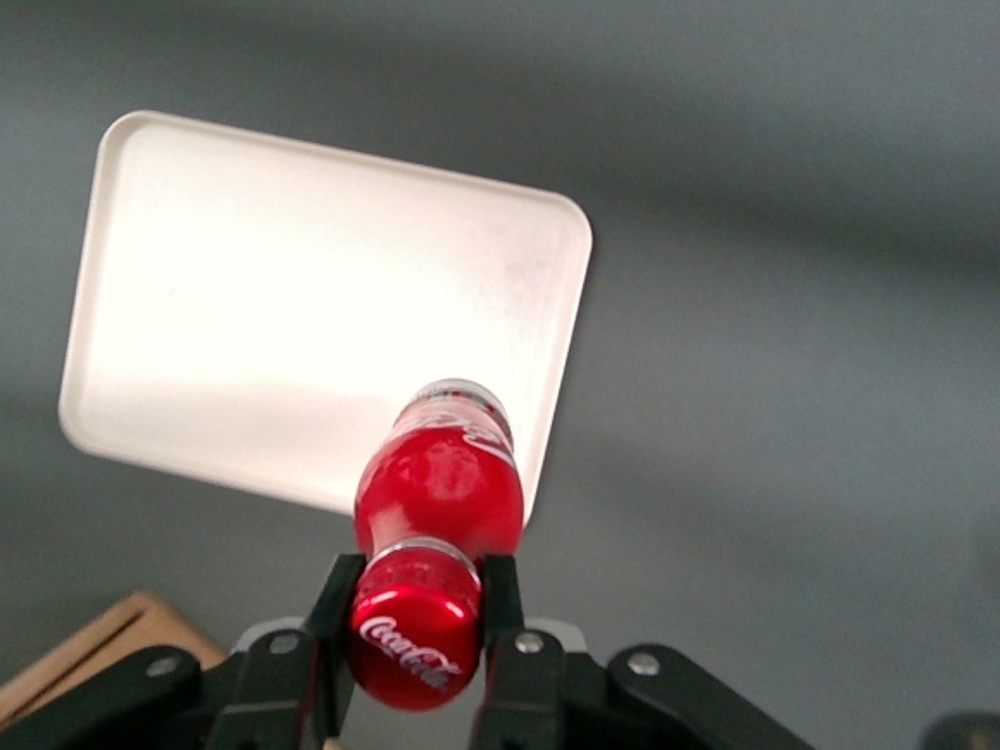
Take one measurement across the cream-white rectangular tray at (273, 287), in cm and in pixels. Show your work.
Actual size ≈ 38.5 cm
Edge pixels: (80, 277), (560, 375)
Apparent size = √((560 − 80)² + (375 − 277)²) = 490 px
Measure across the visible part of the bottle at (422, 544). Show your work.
Actual size ≈ 4.4 cm
Edge pixels: (358, 542), (516, 547)
Apparent size = √((516 − 358)² + (547 − 542)²) = 158 px
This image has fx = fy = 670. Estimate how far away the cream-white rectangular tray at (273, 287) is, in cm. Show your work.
Distance from the camera = focal length × actual size / apparent size = 670 × 38.5 / 490 = 52.6 cm
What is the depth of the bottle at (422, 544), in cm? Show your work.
Distance from the camera = focal length × actual size / apparent size = 670 × 4.4 / 158 = 18.7 cm
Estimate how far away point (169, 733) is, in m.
0.10
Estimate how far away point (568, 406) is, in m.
0.51
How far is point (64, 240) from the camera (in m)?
0.52
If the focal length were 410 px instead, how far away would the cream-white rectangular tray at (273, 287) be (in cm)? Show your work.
Distance from the camera = focal length × actual size / apparent size = 410 × 38.5 / 490 = 32.2 cm
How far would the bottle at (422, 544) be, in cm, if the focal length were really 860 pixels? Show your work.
Distance from the camera = focal length × actual size / apparent size = 860 × 4.4 / 158 = 23.9 cm
